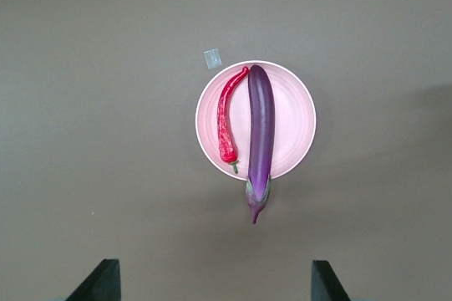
Relative to the jaws and in their own frame, the purple eggplant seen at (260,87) is 0.046 m right, 0.122 m up and 0.358 m forward.
Looking through the wrist camera, the vertical separation between the gripper's forward line and the pink plate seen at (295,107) is 0.091 m up.
I need to move sideways to line up with the pink plate, and the move is 0.107 m right.
Counting only the direction the gripper points, the red chili pepper is ahead of the jaw tips by 0.373 m.
Measured along the approach axis, the fingertips are short of the pink plate by 0.388 m.
